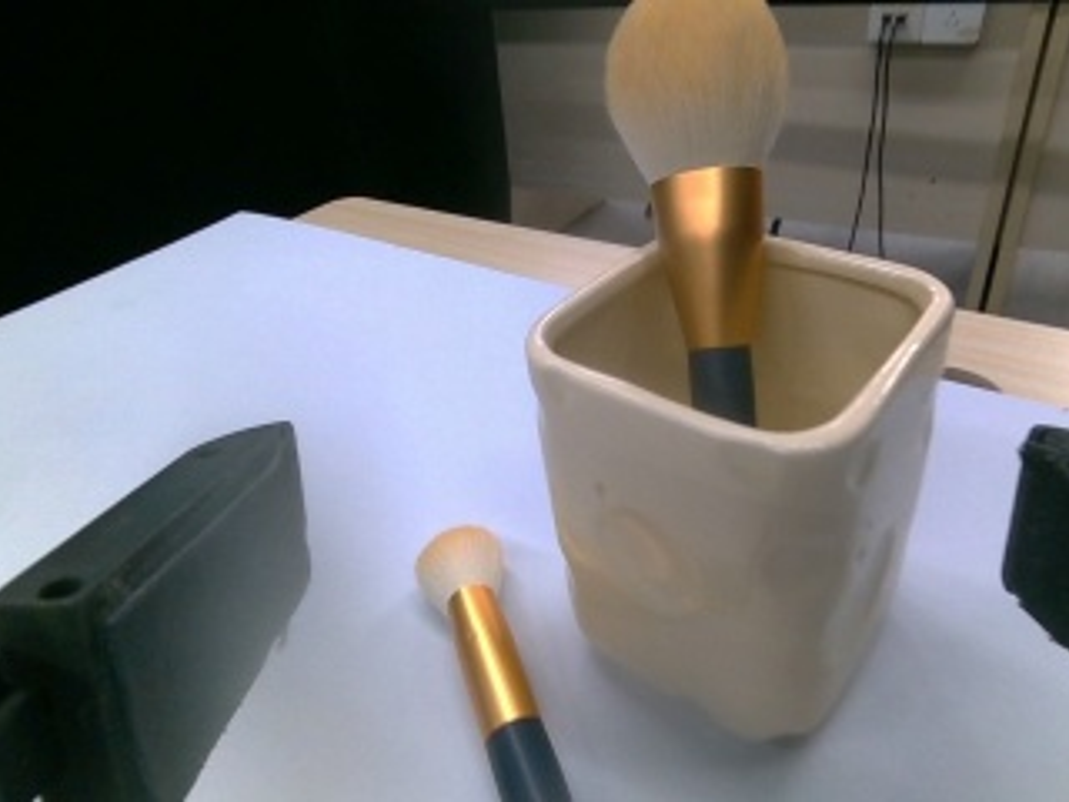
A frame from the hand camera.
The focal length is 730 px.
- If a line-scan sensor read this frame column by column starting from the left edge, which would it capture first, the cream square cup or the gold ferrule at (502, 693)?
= the gold ferrule
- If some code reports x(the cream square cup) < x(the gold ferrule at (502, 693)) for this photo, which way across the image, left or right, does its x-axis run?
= left
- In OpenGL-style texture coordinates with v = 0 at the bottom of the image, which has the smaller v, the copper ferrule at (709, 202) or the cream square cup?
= the cream square cup
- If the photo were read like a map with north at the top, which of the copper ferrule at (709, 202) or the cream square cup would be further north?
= the copper ferrule
